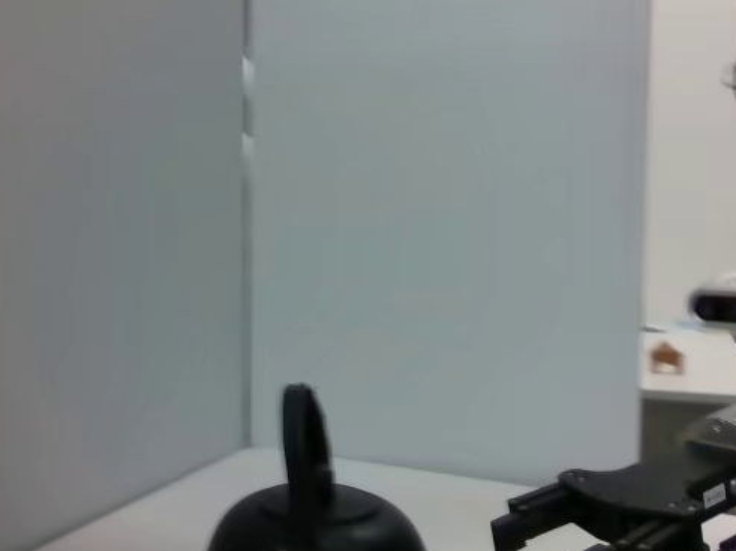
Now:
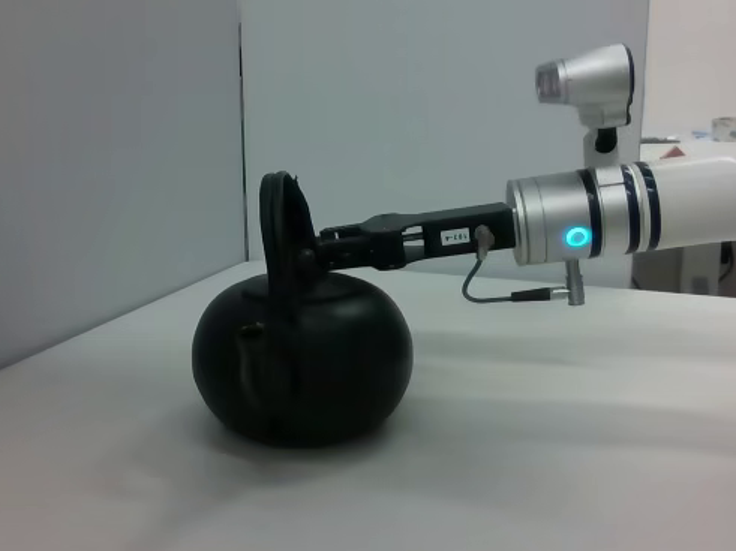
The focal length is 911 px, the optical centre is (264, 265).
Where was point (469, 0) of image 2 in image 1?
[474, 208]
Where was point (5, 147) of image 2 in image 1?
[24, 337]
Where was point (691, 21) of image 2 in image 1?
[674, 214]
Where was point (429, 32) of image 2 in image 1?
[435, 234]
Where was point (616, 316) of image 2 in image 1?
hidden
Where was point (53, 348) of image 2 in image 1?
[51, 542]
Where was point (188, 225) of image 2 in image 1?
[192, 410]
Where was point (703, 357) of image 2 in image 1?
out of view
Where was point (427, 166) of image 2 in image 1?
[432, 362]
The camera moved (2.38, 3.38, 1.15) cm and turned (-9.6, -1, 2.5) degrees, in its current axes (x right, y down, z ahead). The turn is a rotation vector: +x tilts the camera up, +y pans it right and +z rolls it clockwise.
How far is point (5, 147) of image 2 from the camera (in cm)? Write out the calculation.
Same point in image 1: (24, 337)
Lens distortion: small
Without the rotation = (24, 337) rotated by (9.6, 1, -2.5) degrees = (41, 194)
Parallax in y = 194 - 147 = 47 px
Pixels from centre = 194 - 265 = -71 px
Depth = (focal length · move down - pixels from centre · move ahead) / parallax = (911 · 3.38 - (-71) · 1.15) / 47 = (3079.18 - (-81.65)) / 47 = 3160.83 / 47 = 67.3 cm
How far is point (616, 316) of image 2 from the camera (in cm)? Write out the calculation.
Same point in image 1: hidden, so can't triangulate
Depth ≈ 76.0 cm
